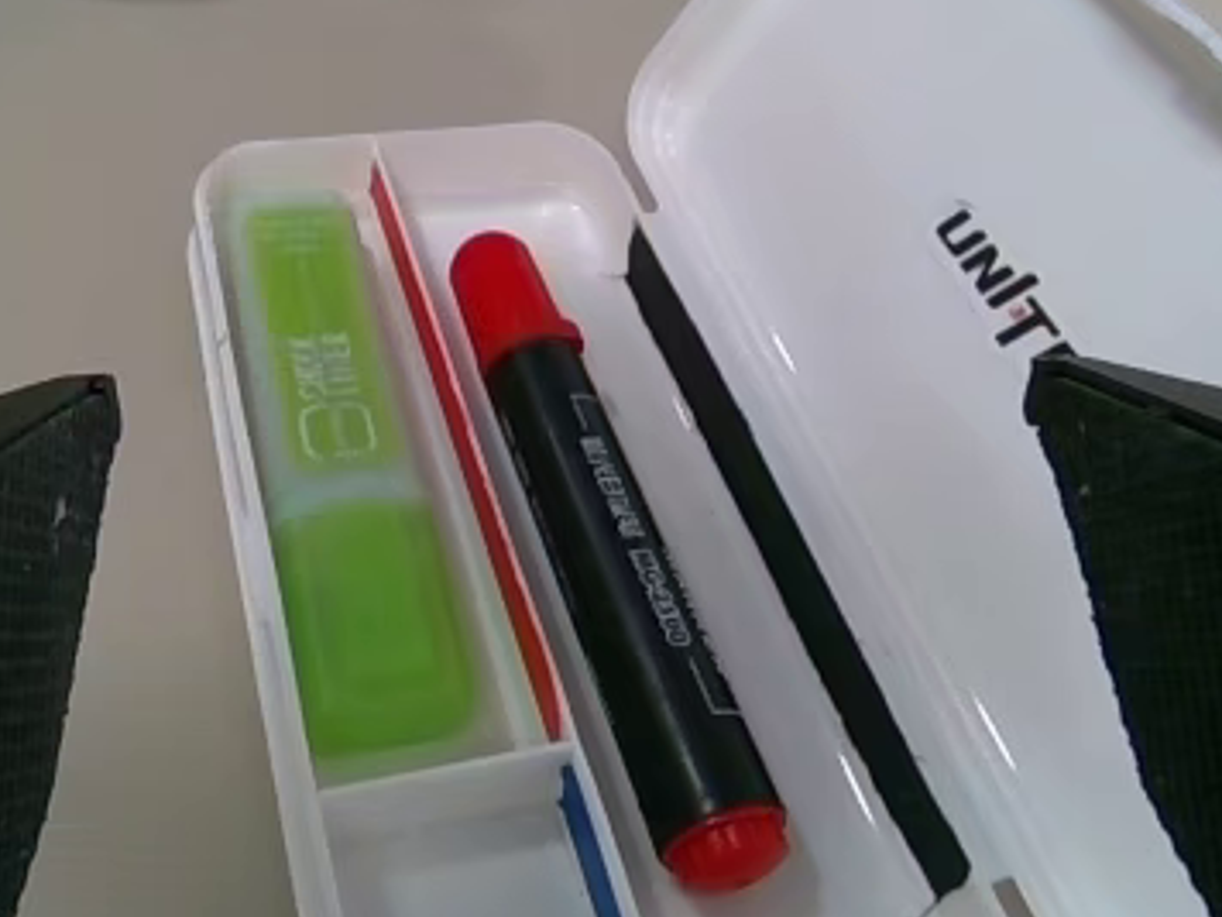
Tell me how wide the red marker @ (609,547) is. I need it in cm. Looks like 1.7 cm.
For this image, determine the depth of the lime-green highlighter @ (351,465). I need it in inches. About 8.8 in from the camera.
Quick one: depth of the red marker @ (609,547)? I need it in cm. 22.1 cm.
